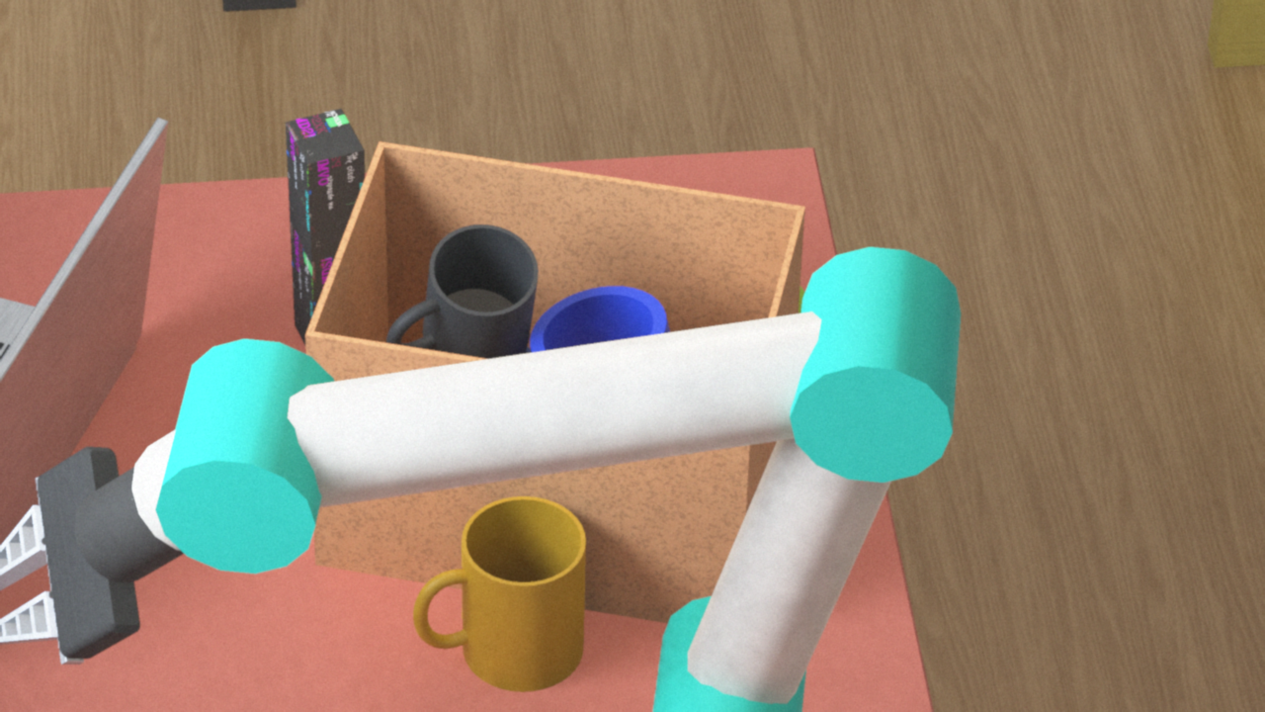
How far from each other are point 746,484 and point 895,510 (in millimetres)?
1223

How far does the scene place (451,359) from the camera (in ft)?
9.419

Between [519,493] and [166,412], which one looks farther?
[166,412]

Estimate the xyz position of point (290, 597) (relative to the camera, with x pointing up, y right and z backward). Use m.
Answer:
(-0.167, -0.236, -3.012)

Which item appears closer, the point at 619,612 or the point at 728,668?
the point at 728,668

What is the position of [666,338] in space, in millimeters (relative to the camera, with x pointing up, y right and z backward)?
(10, 19, -2474)

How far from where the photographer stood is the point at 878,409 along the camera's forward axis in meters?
2.439

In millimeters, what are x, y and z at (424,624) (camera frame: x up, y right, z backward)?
(-180, -139, -2925)

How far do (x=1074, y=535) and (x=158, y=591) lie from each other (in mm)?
1302

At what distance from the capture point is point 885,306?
8.048 ft

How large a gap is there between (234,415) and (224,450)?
2.8cm

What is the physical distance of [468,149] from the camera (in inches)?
175.72

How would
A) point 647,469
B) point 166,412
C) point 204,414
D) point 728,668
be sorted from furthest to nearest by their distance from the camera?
point 166,412, point 647,469, point 728,668, point 204,414

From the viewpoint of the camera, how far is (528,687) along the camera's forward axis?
2.951 metres

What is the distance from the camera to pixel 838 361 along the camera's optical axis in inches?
95.55

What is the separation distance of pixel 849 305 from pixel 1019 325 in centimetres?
185.0

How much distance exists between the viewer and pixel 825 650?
2987 mm

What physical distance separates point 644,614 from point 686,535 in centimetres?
8.8

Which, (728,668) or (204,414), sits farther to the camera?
(728,668)

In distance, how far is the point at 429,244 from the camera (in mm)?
3076

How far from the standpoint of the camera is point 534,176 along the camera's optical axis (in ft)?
9.882

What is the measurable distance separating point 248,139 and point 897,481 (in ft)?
2.631

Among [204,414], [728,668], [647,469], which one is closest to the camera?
[204,414]
